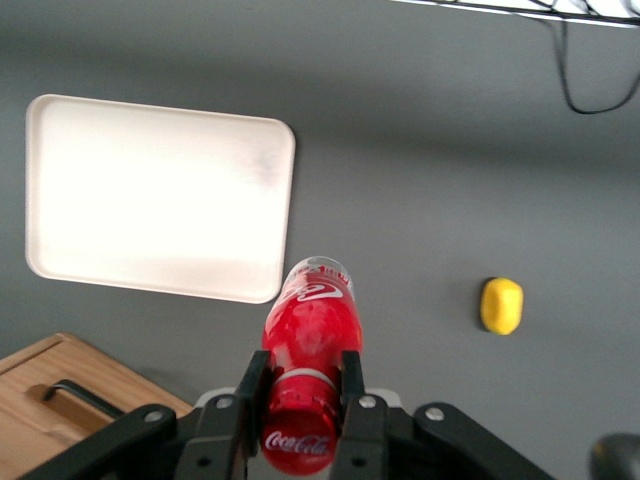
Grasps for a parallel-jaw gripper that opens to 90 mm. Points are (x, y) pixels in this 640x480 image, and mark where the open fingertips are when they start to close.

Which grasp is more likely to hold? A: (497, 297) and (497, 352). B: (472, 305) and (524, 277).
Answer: B

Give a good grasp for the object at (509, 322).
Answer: [[472, 305], [525, 309]]

